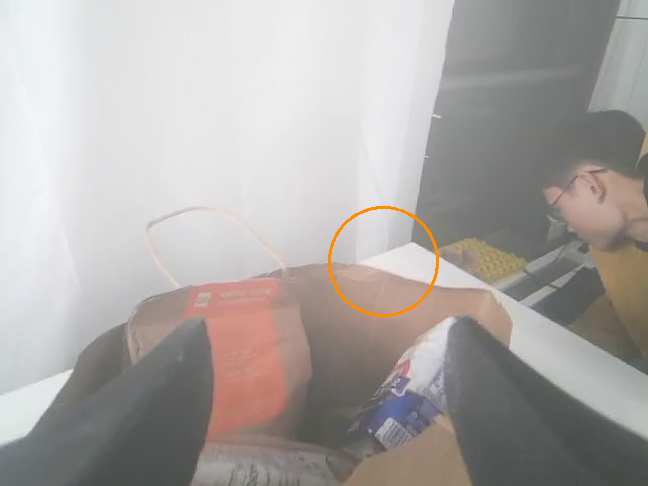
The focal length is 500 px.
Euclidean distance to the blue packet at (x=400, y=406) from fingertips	17.6 centimetres
